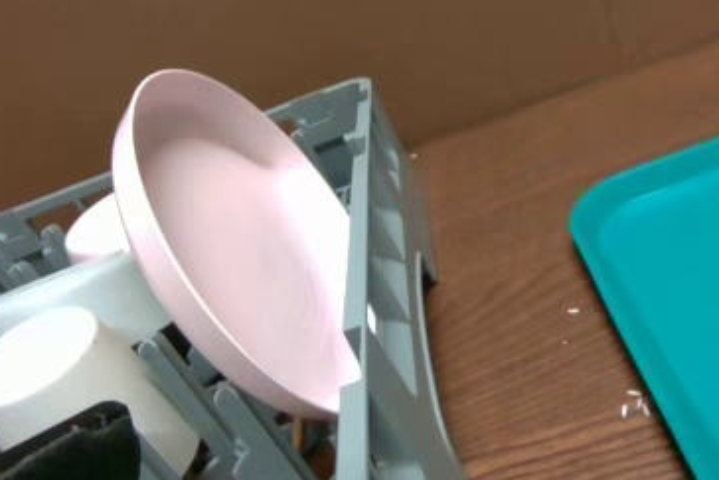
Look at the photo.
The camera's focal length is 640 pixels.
Q1. Depth estimate for the plate @ (228,257), please. Report lengths in centimeters.
A1. approx. 28.3 cm

Q2. what's the side-to-side gap from the fingers to the plate @ (228,257)
Report lengths in centimeters.
A2. 9.6 cm to the left

